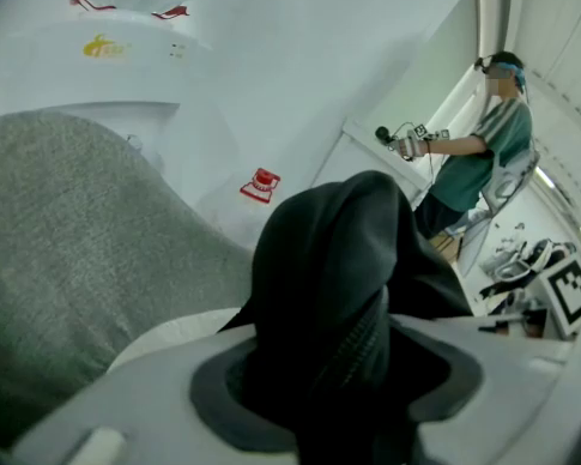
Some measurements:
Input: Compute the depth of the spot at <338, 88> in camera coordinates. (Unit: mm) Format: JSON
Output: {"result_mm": 673}
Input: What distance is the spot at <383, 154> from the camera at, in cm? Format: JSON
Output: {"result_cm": 78}
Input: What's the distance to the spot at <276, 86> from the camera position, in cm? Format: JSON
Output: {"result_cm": 54}
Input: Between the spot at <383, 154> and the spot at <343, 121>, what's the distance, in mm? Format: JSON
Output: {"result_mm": 284}
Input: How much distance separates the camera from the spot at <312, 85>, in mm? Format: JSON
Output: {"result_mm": 607}
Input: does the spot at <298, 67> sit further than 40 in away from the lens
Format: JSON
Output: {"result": false}
